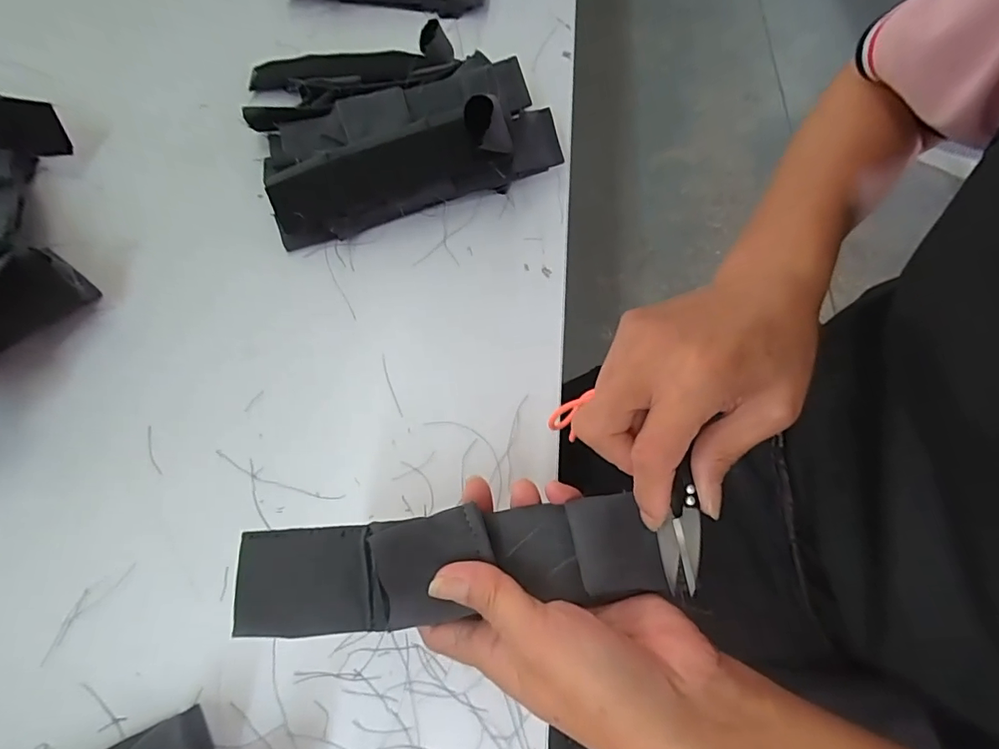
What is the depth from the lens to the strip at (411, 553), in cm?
22.5
